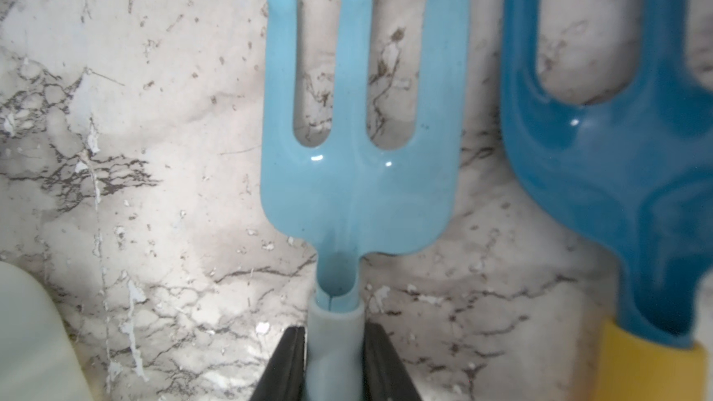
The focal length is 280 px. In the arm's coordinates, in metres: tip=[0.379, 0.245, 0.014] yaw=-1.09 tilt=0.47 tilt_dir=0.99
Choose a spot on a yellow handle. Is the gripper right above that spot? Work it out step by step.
Yellow handle: pixel (649, 395)
Where the gripper would land: (326, 345)
Offset right in the image ≈ 0.081 m
Offset up in the image ≈ 0.006 m (measured parallel to the ground, though from here the point appears below the landing spot)
Image right, in the arm's axes = (cos(yaw), sin(yaw)) = (cos(-1.09), sin(-1.09)) = (0.462, -0.887)
Image up, in the arm's axes = (-sin(yaw), cos(yaw)) = (0.887, 0.462)
Move = offset right × image right + offset up × image up = 0.081 × (0.462, -0.887) + 0.006 × (0.887, 0.462) = (0.043, -0.069) m
Goal = tip + move = (0.379, 0.245) + (0.043, -0.069) = (0.422, 0.176) m
Length of the move = √(0.043² + (-0.069)²) = 0.081 m
Lined up (within 0.02 m)? 0.081 ≥ 0.02, so no
